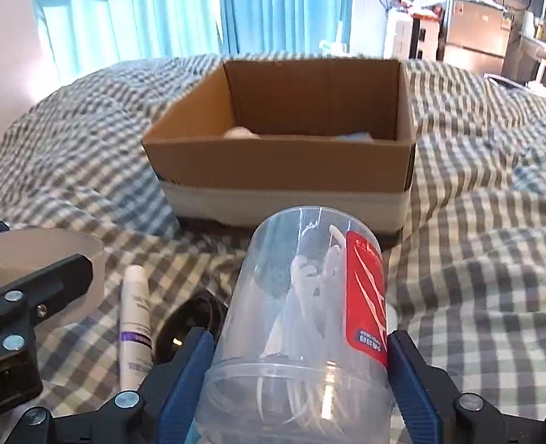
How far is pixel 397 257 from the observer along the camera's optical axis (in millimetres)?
275

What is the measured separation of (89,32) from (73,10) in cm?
12.7

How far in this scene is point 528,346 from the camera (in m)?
0.133

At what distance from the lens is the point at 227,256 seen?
0.281 metres

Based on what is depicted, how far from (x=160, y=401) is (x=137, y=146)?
399 millimetres

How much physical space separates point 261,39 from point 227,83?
2154 millimetres

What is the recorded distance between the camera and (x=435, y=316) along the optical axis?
20.0 cm

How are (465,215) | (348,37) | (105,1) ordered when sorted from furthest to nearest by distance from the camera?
(348,37), (105,1), (465,215)

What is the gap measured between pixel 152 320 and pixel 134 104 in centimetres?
38.9

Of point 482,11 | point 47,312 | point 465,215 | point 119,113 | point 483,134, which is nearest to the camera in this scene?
point 47,312

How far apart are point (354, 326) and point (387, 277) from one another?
18.0 cm

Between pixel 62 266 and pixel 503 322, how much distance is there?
0.233 m

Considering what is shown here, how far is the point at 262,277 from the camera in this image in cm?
11.1

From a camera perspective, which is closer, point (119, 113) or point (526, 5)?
point (119, 113)

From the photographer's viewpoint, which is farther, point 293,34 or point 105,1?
point 293,34

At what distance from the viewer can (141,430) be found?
0.064 metres

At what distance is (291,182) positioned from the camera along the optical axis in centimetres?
25.4

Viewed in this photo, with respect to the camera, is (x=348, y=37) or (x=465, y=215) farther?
(x=348, y=37)

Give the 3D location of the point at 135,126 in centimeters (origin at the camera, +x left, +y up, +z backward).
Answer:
(20.2, 14.1, -44.8)

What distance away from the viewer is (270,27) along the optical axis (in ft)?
7.021

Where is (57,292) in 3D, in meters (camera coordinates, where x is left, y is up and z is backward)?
(0.084, -0.025, -0.109)

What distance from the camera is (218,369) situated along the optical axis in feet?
0.301

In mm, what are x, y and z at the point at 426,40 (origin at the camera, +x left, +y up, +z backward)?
(-828, 1039, -1540)
